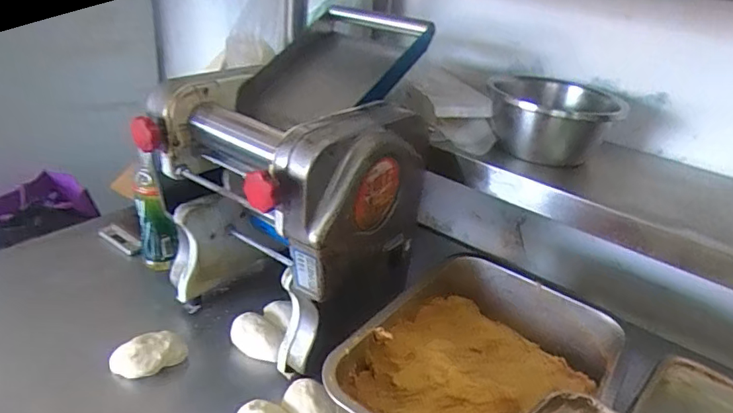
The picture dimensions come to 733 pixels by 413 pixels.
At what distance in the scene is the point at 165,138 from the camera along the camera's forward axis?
0.639 meters

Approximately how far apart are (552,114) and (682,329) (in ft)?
1.743

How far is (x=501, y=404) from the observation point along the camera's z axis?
56.3 cm

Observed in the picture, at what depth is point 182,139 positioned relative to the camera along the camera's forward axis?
25.49 inches

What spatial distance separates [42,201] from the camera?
3.899 feet

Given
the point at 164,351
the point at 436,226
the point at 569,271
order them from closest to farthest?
the point at 164,351, the point at 569,271, the point at 436,226

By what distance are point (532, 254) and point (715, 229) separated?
1.490 ft

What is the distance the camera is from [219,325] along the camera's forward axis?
0.762 meters

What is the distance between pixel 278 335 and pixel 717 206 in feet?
2.026

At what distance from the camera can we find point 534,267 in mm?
1038

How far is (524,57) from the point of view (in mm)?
898

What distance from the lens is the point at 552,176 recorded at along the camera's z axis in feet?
2.484

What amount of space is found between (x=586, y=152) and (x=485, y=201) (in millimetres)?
308

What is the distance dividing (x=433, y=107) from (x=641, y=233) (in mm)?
347

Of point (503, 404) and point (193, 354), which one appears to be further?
point (193, 354)

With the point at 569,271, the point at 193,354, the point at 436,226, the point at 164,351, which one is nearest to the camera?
the point at 164,351

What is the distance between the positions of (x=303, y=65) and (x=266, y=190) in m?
0.355

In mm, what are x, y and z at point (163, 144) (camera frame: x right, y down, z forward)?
(-261, -79, 647)

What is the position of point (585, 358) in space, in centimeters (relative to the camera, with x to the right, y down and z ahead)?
(29.5, 20.5, 67.7)

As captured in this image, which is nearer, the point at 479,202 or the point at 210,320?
the point at 210,320

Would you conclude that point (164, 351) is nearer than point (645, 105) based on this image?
Yes

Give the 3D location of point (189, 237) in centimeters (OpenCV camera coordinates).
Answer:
(-26.0, 4.6, 74.1)

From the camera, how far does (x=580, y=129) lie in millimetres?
699
